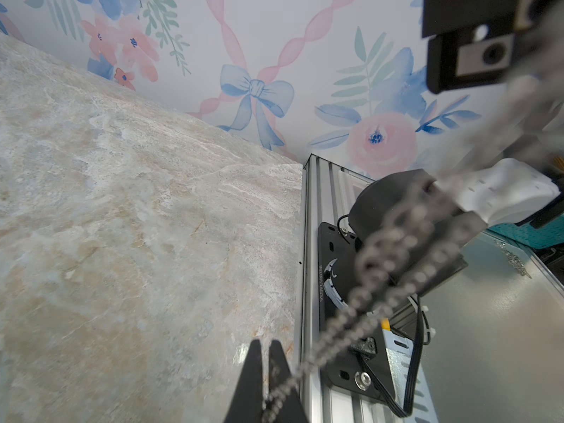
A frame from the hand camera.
The surface at (251, 371) appears at a camera distance of 2.9 inches.
In the real scene, the surface at (281, 105) and the surface at (251, 371) are separated by 17.9 inches, point to point.
The real-world distance between the surface at (233, 367) and the surface at (194, 183) is approximately 8.5 inches.
The surface at (233, 367) sits 7.4 inches from the camera.
Seen from the camera, the surface at (290, 275) lies at a depth of 10.8 inches.
The depth of the surface at (281, 105) is 18.1 inches.
Seen from the camera, the surface at (159, 239) lies at a depth of 9.4 inches.
The camera is separated from the surface at (179, 179) by 12.2 inches.
